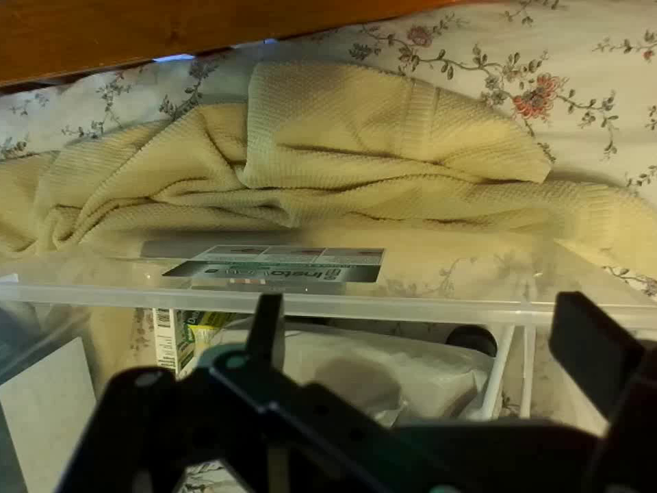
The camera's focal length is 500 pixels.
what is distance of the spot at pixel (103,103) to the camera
57.7 cm or so.

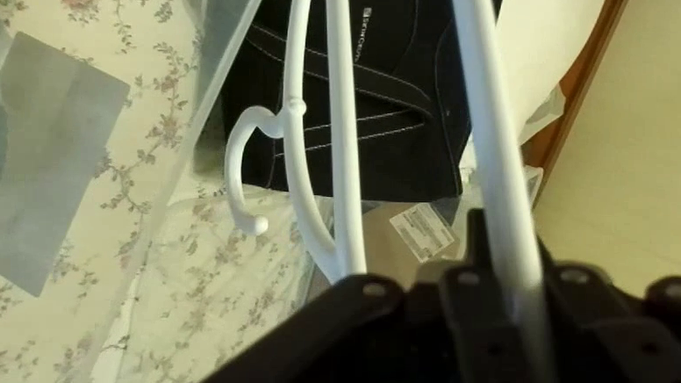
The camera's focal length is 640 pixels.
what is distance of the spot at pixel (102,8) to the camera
60.9 cm or so.

